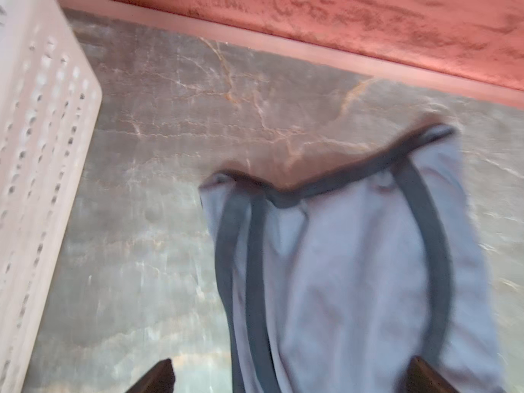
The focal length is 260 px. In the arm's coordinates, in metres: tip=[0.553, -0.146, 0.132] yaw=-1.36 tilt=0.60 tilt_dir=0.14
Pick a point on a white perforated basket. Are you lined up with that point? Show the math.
White perforated basket: pixel (15, 94)
Spot straight below the gripper: (283, 308)
Gap right in the image ≈ -0.145 m
Gap up in the image ≈ 0.121 m
Image right, in the arm's axes = (cos(yaw), sin(yaw)) = (cos(-1.36), sin(-1.36)) = (0.209, -0.978)
Image up, in the arm's axes = (-sin(yaw), cos(yaw)) = (0.978, 0.209)
Move = gap right × image right + gap up × image up = -0.145 × (0.209, -0.978) + 0.121 × (0.978, 0.209) = (0.088, 0.167) m
Target = tip + move = (0.553, -0.146) + (0.088, 0.167) = (0.641, 0.021) m
Distance to move = √(0.088² + 0.167²) = 0.189 m
Lined up (within 0.02 m)? 0.189 ≥ 0.02, so no
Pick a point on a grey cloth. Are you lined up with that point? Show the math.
Grey cloth: pixel (346, 281)
Spot straight below the gripper: (283, 308)
Gap right in the image ≈ 0.053 m
Gap up in the image ≈ 0.020 m
Image right, in the arm's axes = (cos(yaw), sin(yaw)) = (cos(-1.36), sin(-1.36)) = (0.209, -0.978)
Image up, in the arm's axes = (-sin(yaw), cos(yaw)) = (0.978, 0.209)
Move = gap right × image right + gap up × image up = 0.053 × (0.209, -0.978) + 0.020 × (0.978, 0.209) = (0.031, -0.048) m
Target = tip + move = (0.553, -0.146) + (0.031, -0.048) = (0.584, -0.194) m
Distance to move = √(0.031² + (-0.048)²) = 0.057 m
Lined up (within 0.02 m)? 0.057 ≥ 0.02, so no
